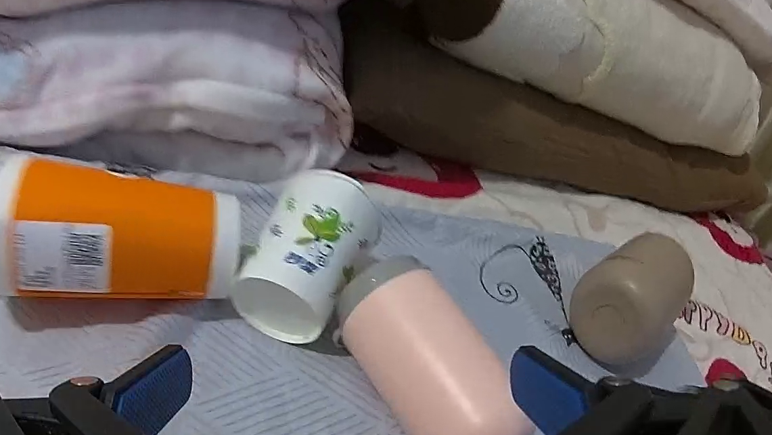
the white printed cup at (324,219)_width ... 5.4 cm
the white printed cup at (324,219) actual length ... 10.4 cm
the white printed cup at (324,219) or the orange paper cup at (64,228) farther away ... the white printed cup
